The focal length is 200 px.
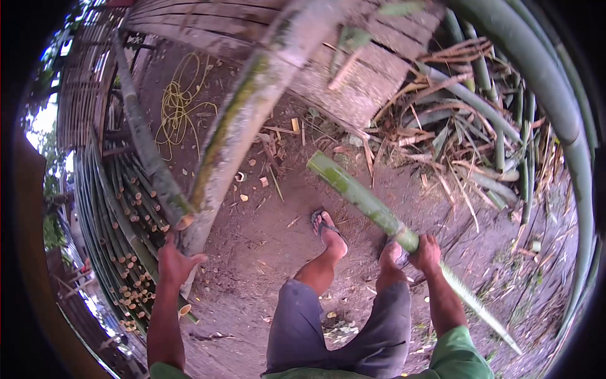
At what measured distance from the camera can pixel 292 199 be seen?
93.0cm

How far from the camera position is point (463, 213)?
660 millimetres

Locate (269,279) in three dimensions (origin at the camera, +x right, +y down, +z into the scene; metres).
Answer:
(-0.236, 0.531, 1.063)

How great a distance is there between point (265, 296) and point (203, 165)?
3.610 feet

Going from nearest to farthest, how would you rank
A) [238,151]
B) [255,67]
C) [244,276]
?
[255,67] → [238,151] → [244,276]

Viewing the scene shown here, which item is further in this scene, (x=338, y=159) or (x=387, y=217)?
(x=338, y=159)

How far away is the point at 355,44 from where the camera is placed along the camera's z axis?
0.178 metres

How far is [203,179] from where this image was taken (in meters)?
0.250

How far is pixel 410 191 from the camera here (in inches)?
28.69

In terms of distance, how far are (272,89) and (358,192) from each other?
37.0cm

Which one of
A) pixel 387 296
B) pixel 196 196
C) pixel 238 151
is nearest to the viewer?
pixel 238 151

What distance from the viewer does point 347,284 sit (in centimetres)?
95.3

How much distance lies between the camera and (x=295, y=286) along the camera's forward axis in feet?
1.660

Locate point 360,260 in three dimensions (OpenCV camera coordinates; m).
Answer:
(0.255, 0.345, 0.892)

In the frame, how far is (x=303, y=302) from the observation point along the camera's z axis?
0.472 metres

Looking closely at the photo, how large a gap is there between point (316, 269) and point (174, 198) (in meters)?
0.519

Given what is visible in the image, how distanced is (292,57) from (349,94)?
7.7 centimetres

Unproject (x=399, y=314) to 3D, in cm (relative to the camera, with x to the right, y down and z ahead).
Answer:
(22.2, 30.5, 36.8)

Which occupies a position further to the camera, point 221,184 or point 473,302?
point 473,302

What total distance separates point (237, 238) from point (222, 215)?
0.164 meters

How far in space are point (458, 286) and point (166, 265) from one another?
90.2cm

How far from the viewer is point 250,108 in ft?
0.657
